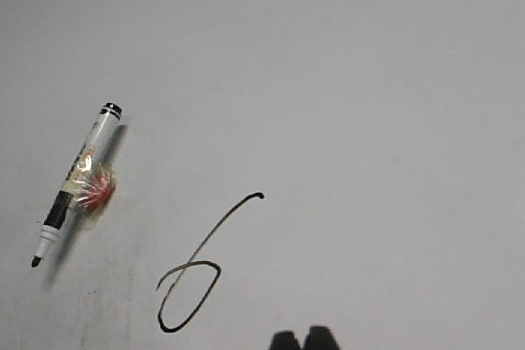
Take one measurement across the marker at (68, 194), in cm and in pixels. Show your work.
Physical span ~ 14.2 cm
Edges: (32, 266), (115, 104)
Apparent span = sqrt((115 - 32)**2 + (266 - 104)**2) = 182 px
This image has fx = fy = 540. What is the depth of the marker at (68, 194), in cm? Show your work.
Distance from the camera = focal length * physical span / apparent span = 540 * 14.2 / 182 = 42.1 cm
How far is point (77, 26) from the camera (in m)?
0.572
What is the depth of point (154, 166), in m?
0.420
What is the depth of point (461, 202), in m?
0.281
